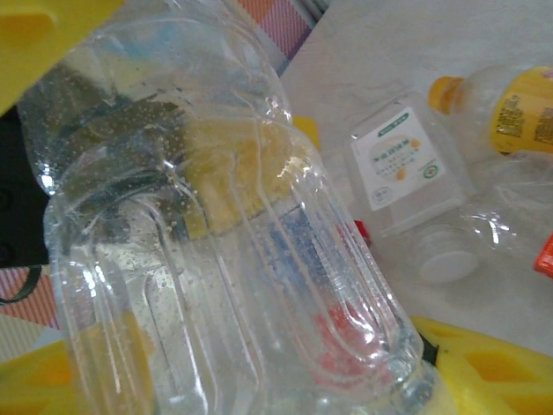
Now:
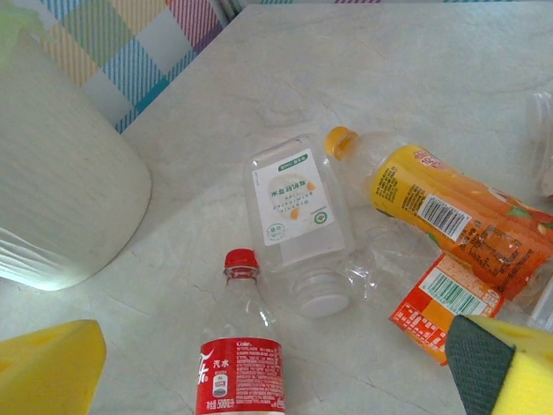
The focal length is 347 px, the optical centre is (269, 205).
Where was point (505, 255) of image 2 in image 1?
out of view
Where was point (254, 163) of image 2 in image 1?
[353, 137]
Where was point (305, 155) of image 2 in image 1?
[406, 114]
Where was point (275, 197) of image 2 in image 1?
[377, 163]
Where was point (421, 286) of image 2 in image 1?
out of view
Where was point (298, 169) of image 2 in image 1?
[400, 130]
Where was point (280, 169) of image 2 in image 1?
[380, 135]
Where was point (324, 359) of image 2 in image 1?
hidden
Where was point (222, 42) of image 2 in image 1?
[312, 42]
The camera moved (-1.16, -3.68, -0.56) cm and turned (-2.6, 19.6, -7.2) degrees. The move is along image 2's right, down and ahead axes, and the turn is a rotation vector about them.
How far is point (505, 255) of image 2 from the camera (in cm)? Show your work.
Match in image 1: out of view, so can't triangulate
Estimated depth: about 20.4 cm
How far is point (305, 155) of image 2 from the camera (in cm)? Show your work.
Match in image 1: (406, 114)
Lens distortion: small
With the camera's turn undone = (406, 114) rotated by (2.6, -19.6, 7.2) degrees = (292, 114)
Parallax in y = 114 - 155 = -41 px
Pixels from centre = 114 - 205 = -91 px
Depth = (focal length * move down - pixels from centre * move ahead) / parallax = (347 * (-3.68) - (-91) * (-0.56)) / (-41) = (-1276.96 - 50.96) / (-41) = -1327.92 / (-41) = 32.4 cm
